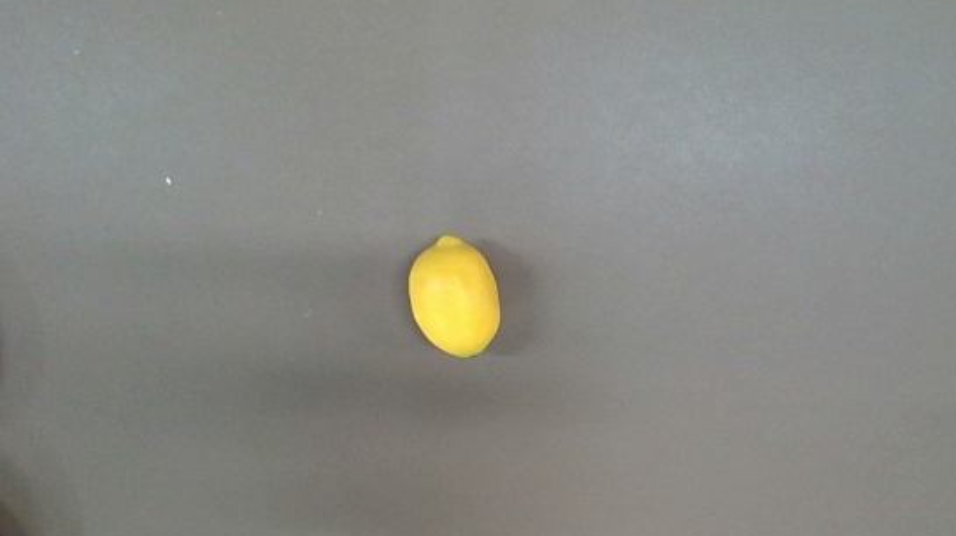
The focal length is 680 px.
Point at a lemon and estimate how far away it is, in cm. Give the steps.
Pixel: (453, 289)
Opposite edges: (416, 258), (493, 335)
Size in pixels = √((493 − 416)² + (335 − 258)²) = 109 px
Actual size ≈ 7.8 cm
Distance from the camera = focal length × actual size / size in pixels = 680 × 7.8 / 109 = 48.7 cm
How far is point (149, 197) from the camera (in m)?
0.524
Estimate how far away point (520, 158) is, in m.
0.513
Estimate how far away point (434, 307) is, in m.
0.487
